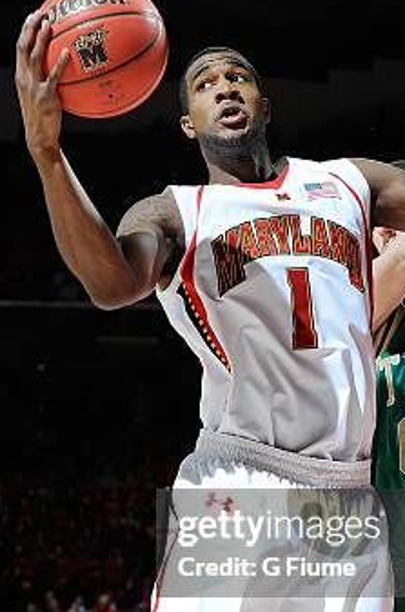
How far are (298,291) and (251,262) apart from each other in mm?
134

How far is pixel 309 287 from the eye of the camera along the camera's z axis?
11.5 feet

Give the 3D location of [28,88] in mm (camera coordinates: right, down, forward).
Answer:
(-388, -484, 3346)

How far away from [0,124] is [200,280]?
20.8m

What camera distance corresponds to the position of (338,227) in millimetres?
3618

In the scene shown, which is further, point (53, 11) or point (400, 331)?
point (400, 331)

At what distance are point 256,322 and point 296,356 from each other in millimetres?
128

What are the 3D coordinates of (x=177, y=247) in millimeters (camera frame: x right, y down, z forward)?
(-61, -140, 3594)

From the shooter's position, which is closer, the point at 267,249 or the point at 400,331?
the point at 267,249

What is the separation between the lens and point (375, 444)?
4.27 m

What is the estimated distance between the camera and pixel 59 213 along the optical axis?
329 centimetres

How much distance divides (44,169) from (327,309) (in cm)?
74

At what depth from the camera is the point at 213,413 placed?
359 cm

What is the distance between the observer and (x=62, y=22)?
3.58m

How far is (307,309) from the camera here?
349 cm

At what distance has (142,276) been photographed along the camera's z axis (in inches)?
134

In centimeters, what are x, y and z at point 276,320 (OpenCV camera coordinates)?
(17, 3, 349)

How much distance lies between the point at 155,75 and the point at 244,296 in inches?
26.1

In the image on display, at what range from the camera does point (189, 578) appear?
132 inches

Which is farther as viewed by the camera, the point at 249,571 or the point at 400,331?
the point at 400,331

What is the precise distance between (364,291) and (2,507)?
18087 millimetres
